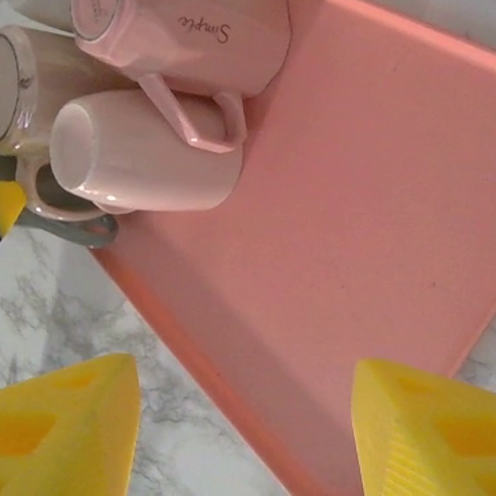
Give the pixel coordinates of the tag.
Tag not visible.

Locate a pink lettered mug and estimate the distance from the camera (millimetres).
column 184, row 19, 271 millimeters

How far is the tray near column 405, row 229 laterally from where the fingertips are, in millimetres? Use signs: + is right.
82

